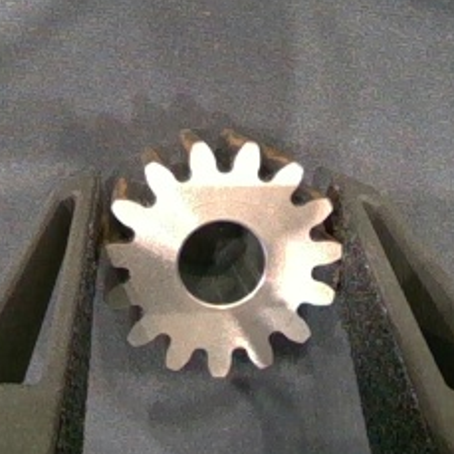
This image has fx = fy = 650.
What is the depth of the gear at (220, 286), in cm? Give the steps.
Real span: about 4.4 cm
Opposite edges: (212, 373), (234, 136)
Apparent span = sqrt((234 - 212)^2 + (373 - 136)^2) = 238 px
Depth = focal length * real span / apparent span = 650 * 4.4 / 238 = 12.0 cm
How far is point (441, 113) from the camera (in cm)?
13.3
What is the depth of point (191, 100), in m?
0.127
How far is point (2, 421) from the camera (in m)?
0.072
